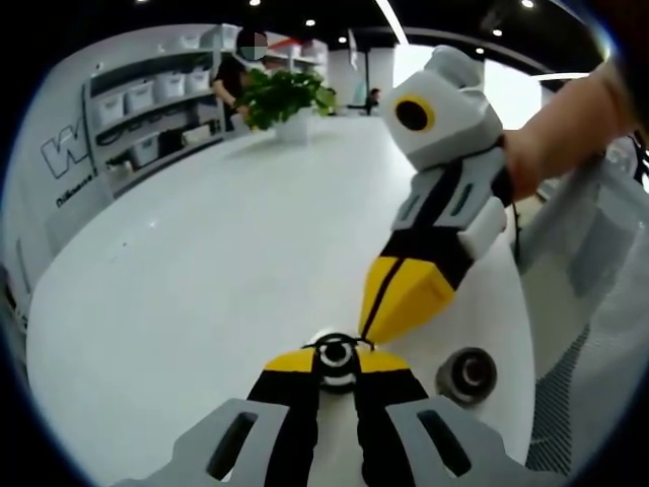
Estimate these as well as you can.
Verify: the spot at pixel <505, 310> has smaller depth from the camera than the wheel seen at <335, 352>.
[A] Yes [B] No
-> [B] No
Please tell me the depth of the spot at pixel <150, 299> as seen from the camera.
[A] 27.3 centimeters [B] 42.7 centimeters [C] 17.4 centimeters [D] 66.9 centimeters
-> [C] 17.4 centimeters
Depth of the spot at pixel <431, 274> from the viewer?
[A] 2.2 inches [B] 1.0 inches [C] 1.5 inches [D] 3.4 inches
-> [D] 3.4 inches
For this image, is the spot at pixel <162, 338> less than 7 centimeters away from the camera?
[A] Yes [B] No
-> [B] No
